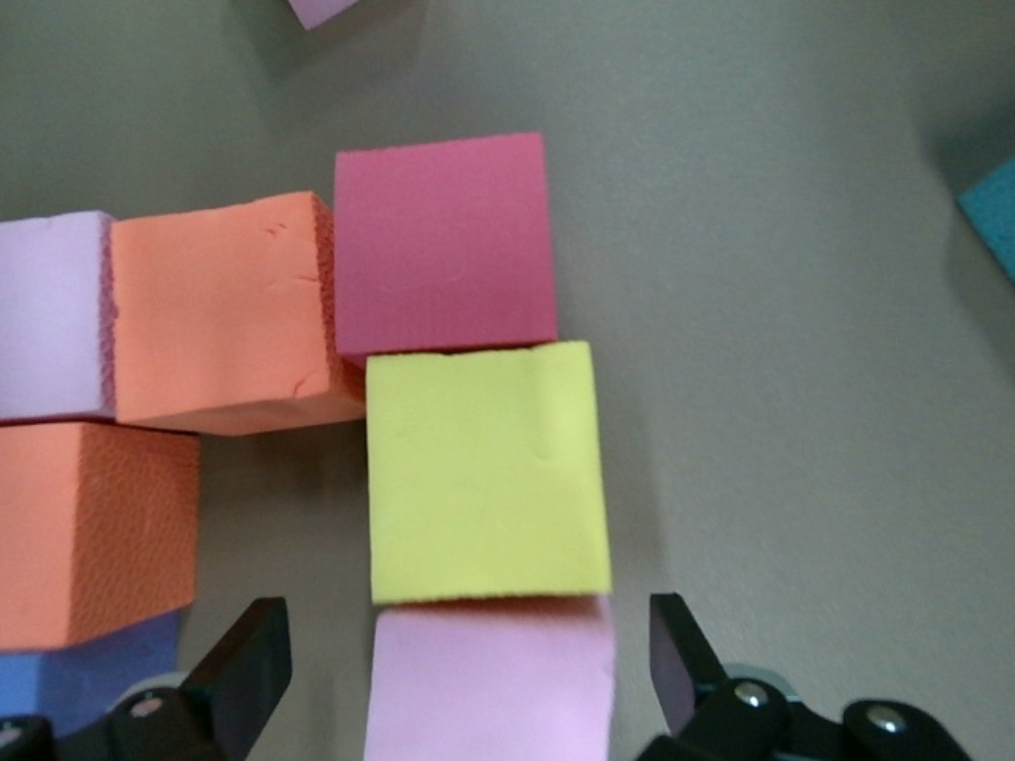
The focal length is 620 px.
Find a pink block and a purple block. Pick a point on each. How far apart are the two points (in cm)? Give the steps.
Pink block: pixel (441, 222), depth ≈ 16.5 cm
Purple block: pixel (57, 313), depth ≈ 17.1 cm
Gap in the image plane ≈ 11.2 cm
Depth gap = 17.1 − 16.5 = 0.6 cm
Straight-line distance = √(gap in the image plane² + depth gap²) = √(11.2² + 0.6²) = 11.2 cm
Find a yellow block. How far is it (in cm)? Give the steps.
Pixel: (487, 508)
Edges: (480, 353), (492, 595)
Span in pixels = √((492 − 480)² + (595 − 353)²) = 242 px
Actual span ≈ 6.1 cm
Depth = focal length × actual span ÷ span in pixels = 620 × 6.1 ÷ 242 = 15.6 cm
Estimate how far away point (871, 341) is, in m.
0.208
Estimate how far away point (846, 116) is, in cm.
22.1
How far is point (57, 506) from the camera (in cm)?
16.4
